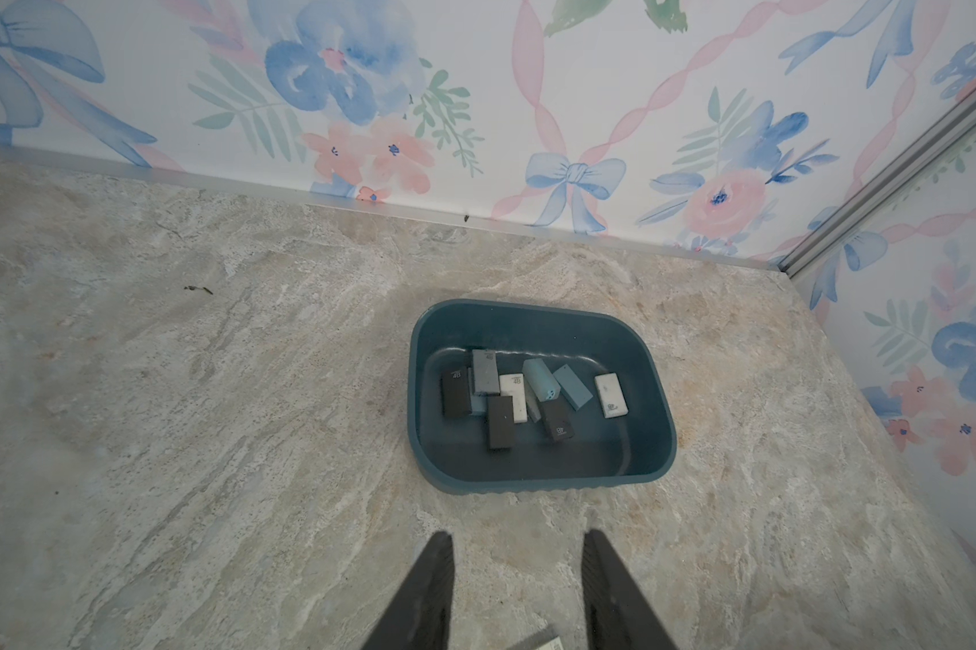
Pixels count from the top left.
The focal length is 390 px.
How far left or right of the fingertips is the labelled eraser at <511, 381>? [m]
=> From here, 0.010 m to the left.
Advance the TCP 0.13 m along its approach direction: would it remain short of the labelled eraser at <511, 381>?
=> Yes
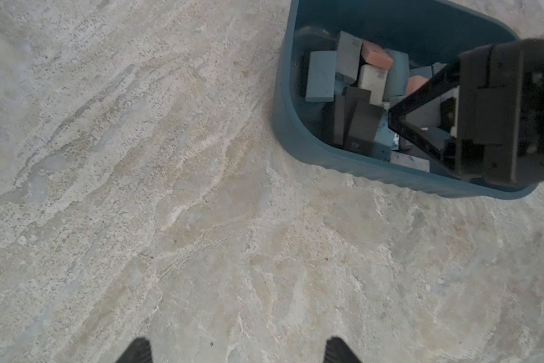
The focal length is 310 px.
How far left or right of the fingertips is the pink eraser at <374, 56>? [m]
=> From here, 0.127 m to the right.
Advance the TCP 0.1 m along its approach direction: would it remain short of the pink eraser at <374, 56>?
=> Yes
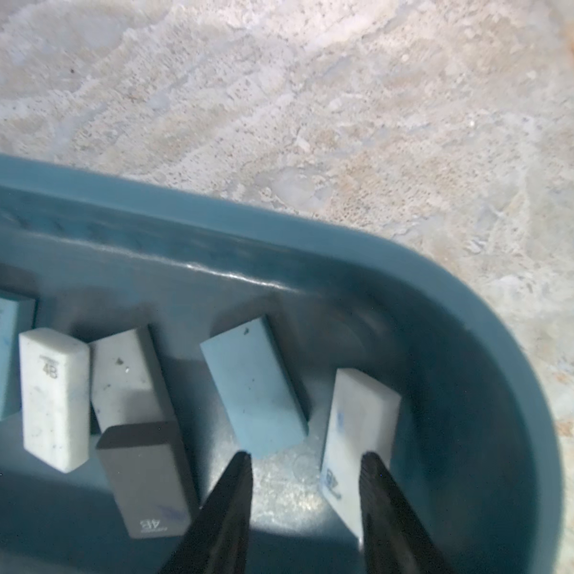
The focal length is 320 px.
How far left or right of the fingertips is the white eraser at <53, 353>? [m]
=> From here, 0.085 m to the left.
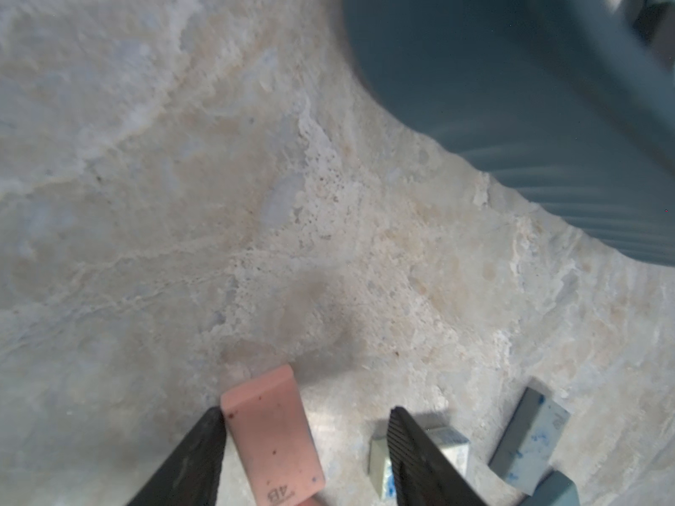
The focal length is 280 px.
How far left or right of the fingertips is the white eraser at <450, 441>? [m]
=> From here, 0.060 m to the right.
